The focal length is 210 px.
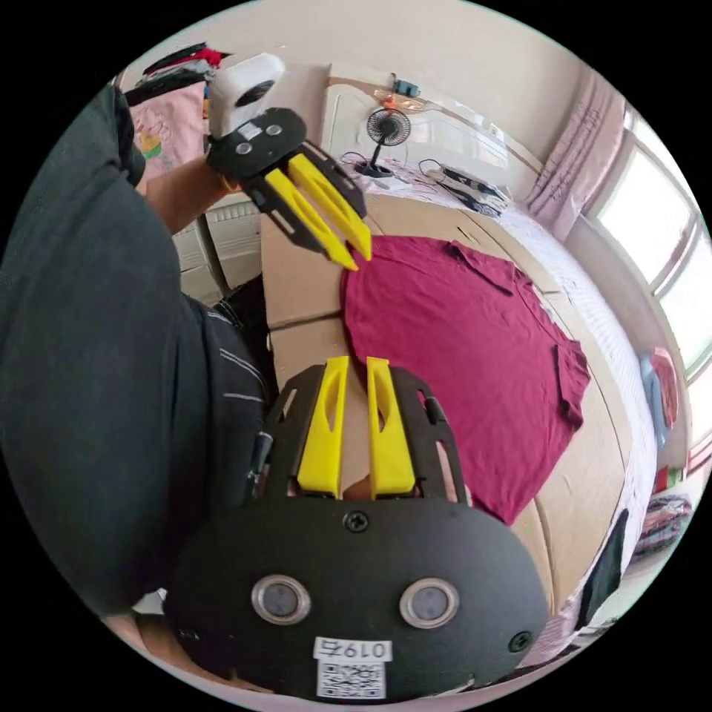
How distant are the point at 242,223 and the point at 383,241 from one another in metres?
1.03

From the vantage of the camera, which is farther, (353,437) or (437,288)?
(437,288)

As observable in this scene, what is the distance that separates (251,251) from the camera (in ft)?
3.94

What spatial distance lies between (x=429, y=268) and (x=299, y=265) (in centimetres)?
33.8

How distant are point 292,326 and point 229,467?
0.874 ft

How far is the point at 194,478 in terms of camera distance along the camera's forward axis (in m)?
0.18

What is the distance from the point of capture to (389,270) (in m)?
0.48

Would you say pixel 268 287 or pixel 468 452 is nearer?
pixel 468 452

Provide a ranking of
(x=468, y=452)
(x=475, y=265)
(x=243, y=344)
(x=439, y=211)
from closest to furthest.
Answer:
(x=468, y=452) → (x=243, y=344) → (x=475, y=265) → (x=439, y=211)

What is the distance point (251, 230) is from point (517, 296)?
4.716 ft

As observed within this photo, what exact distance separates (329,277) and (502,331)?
1.474ft

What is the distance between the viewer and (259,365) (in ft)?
1.25

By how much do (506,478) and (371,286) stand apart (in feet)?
1.53

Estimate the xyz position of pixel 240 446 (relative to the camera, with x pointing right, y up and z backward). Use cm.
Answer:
(-16.2, -12.2, -25.8)

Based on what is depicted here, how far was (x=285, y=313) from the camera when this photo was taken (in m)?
0.39

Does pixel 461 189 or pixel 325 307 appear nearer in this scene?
pixel 325 307

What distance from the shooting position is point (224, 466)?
223 mm

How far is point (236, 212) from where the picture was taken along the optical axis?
931mm

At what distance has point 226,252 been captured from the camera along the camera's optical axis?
44.39 inches

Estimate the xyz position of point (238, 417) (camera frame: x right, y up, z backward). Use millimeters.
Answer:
(-171, -84, -274)

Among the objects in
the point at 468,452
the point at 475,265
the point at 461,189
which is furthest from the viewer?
the point at 461,189

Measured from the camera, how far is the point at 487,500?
0.842ft

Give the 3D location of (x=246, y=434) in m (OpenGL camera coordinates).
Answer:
(-0.160, -0.111, -0.275)
